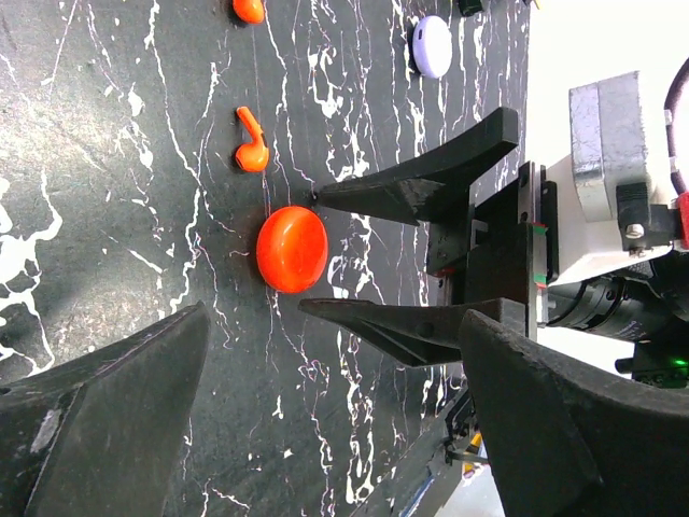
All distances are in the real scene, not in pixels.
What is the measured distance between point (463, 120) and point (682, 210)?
1.172 ft

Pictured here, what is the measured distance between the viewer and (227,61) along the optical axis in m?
0.208

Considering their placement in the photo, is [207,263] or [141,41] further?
[207,263]

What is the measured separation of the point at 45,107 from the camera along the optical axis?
0.486ft

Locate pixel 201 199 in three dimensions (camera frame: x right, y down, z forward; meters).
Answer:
(-0.065, -0.030, 0.203)

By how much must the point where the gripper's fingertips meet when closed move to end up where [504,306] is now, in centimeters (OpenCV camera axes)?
(7.0, -0.1, 2.2)

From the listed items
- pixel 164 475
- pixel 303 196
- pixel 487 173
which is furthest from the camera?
pixel 487 173

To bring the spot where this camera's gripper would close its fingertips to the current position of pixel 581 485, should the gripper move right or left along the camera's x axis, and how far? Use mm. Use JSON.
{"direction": "right", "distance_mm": 45}

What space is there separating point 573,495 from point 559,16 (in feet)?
2.614

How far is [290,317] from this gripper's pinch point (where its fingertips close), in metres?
0.116

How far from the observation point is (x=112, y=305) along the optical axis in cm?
17.3

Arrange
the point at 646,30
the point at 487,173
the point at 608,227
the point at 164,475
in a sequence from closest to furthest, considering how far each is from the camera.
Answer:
the point at 164,475 → the point at 608,227 → the point at 487,173 → the point at 646,30

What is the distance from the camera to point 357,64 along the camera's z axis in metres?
0.297

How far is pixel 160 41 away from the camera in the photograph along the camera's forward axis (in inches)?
7.09

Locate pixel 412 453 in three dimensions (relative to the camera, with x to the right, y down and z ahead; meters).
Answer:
(0.078, 0.198, 0.431)

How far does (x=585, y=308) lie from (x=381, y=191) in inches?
4.98

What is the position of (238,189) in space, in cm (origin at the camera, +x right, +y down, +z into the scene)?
(-5.1, -3.8, 22.0)

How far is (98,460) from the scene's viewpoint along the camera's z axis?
8.1cm

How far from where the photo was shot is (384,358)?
0.362 meters

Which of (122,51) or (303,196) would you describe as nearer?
(122,51)

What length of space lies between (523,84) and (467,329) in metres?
0.646

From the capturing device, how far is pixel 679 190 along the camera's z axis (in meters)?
0.132

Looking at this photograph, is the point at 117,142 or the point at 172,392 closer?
the point at 172,392

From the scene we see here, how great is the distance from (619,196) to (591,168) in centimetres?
1.4

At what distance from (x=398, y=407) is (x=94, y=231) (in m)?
0.311

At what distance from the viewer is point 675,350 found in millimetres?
234

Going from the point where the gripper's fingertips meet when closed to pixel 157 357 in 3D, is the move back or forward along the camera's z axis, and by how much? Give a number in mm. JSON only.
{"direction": "back", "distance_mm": 43}
